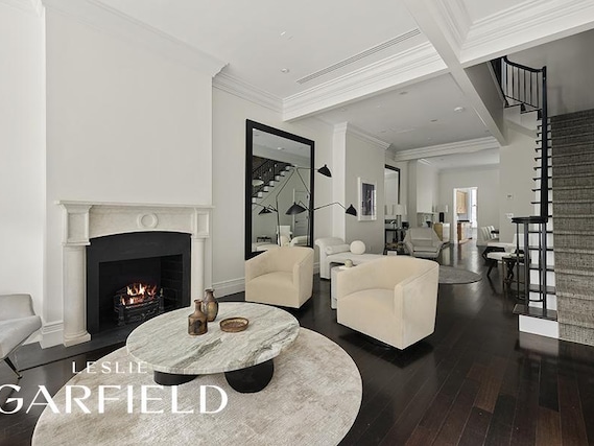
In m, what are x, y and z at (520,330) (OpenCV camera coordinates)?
(2.34, 1.13, 3.16)

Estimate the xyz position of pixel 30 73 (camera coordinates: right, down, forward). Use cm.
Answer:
(-249, -140, 277)

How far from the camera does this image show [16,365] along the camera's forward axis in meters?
2.41

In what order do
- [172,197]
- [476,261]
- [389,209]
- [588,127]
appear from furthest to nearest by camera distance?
[389,209] → [476,261] → [588,127] → [172,197]

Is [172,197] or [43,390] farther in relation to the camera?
[172,197]

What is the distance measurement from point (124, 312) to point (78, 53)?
267 cm

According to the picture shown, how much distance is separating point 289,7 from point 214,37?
100cm

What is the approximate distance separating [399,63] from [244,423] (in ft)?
13.7

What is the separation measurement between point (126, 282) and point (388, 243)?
24.9ft

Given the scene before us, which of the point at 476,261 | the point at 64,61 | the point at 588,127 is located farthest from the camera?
the point at 476,261

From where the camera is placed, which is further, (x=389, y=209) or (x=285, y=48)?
(x=389, y=209)

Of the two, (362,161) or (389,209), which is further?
(389,209)

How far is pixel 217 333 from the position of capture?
1.97 meters

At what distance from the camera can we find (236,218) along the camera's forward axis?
4.64 metres

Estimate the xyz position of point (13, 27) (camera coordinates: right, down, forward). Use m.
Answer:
(-2.59, -1.78, 2.70)

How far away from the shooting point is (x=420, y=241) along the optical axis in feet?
25.0

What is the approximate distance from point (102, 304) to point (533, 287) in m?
4.89

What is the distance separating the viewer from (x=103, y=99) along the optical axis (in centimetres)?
305

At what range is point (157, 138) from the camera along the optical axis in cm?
345

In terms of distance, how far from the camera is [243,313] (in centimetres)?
235

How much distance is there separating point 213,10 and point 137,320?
340cm

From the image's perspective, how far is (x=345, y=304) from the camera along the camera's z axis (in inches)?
121

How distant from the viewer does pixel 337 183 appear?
6669 millimetres
